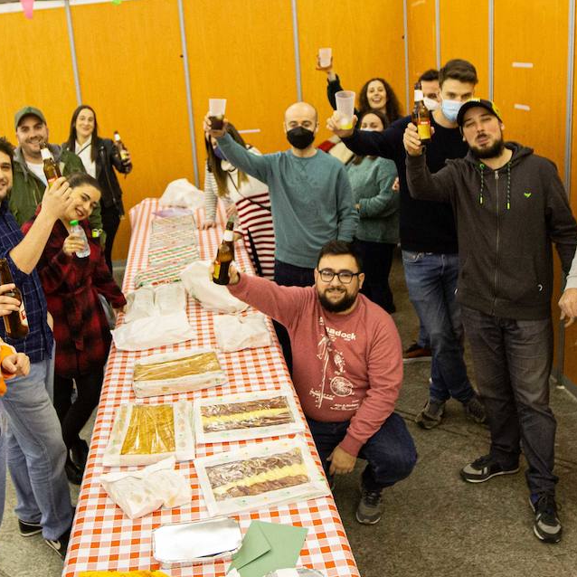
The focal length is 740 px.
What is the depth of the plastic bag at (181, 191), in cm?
579.7
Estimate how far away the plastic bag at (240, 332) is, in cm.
299.2
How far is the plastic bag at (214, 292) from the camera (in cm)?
340.1
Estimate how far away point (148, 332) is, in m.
3.061
